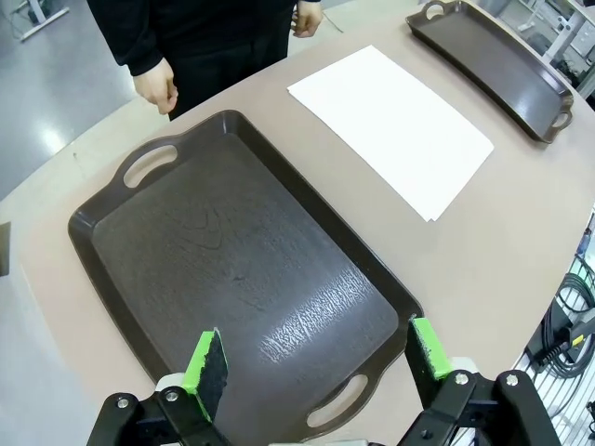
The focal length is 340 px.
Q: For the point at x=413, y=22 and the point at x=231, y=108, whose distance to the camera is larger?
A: The point at x=413, y=22
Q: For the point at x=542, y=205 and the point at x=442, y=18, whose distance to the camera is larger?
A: The point at x=442, y=18
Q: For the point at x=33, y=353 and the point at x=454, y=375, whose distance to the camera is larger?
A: The point at x=33, y=353
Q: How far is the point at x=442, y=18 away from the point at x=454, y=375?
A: 82.4 centimeters
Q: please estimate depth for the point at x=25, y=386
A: 100.6 centimeters
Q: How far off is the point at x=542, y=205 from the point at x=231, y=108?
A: 54.7 centimeters
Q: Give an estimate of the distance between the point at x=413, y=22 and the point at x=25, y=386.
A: 188.5 centimeters
